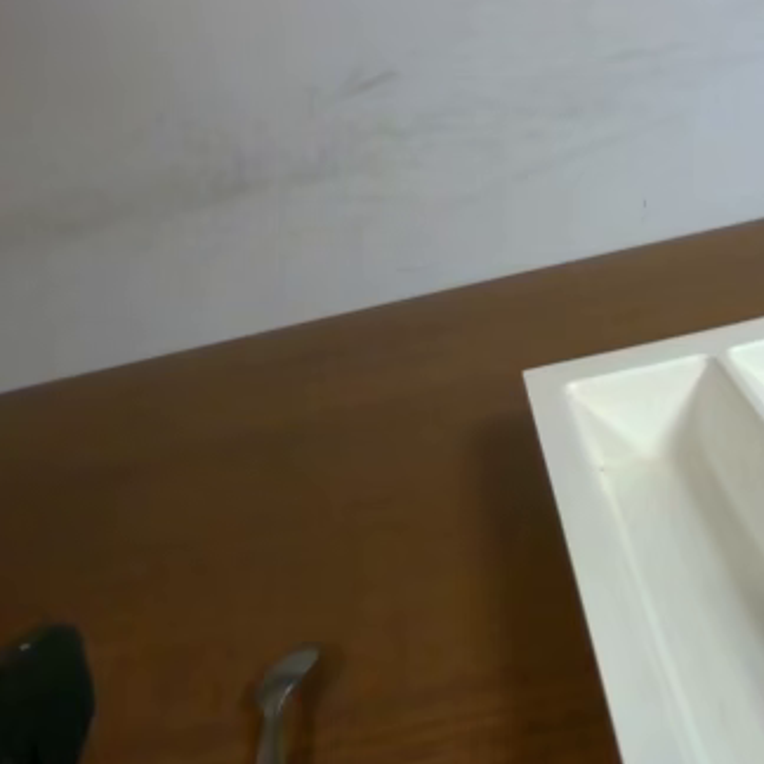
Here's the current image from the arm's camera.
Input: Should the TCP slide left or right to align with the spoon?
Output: Left.
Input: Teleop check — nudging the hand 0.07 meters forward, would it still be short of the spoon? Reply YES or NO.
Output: YES.
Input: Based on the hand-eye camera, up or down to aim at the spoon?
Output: Down.
